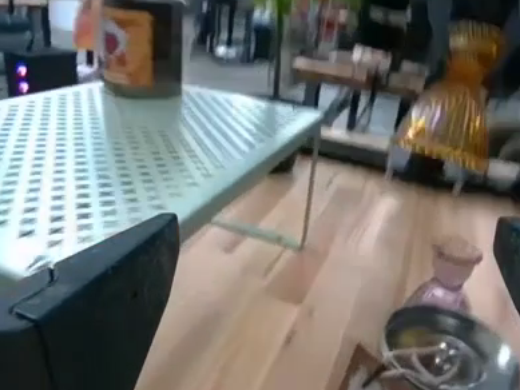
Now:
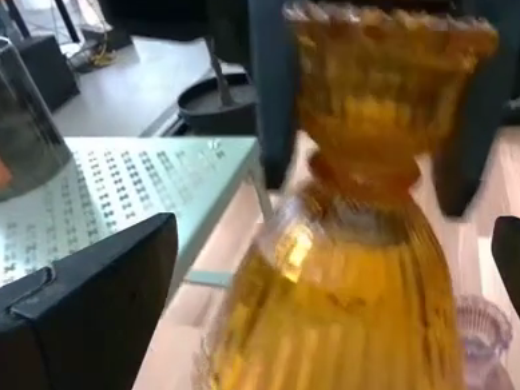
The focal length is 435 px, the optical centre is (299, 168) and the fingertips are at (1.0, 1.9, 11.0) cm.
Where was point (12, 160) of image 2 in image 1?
[157, 74]
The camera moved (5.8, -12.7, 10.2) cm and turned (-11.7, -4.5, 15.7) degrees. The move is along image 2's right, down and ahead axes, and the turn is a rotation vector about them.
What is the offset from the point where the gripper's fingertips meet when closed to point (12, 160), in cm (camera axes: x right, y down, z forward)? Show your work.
Same point in image 1: (157, 74)
Lens distortion: small
Corrected for the turn = (157, 74) rotated by (11.7, 4.5, -15.7) degrees = (154, 20)
Disparity in x = 154 - 12 = 142 px
Pixels from centre = 154 - 299 = -145 px
Depth = (focal length * move right - pixels from centre * move ahead) / disparity = (435 * 5.8 - (-145) * 10.2) / 142 = (2523 - (-1479)) / 142 = 4002 / 142 = 28.2 cm
Right of the camera: about -18.9 cm
Down from the camera: about -0.5 cm
Offset = (right, down, depth) - fingertips = (-18.9, -0.5, 28.2) - (1.0, 1.9, 11.0) = (-19.9, -2.4, 17.2) cm
Is that point where the fingertips would close? no
